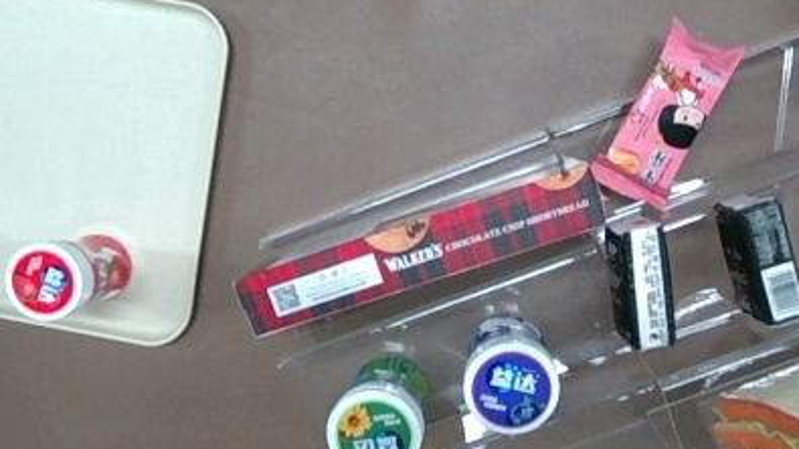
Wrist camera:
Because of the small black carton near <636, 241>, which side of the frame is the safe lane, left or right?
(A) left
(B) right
A
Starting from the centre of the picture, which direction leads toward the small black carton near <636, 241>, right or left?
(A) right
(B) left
A
